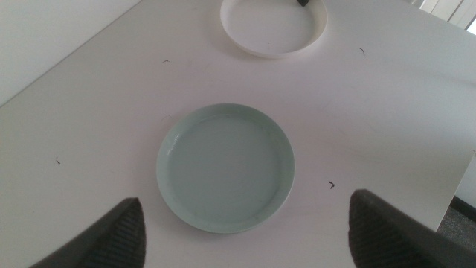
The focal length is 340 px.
Is the mint green bowl at pixel (225, 159) less than 18 centimetres away from the gripper tips or not? Yes or no?
no
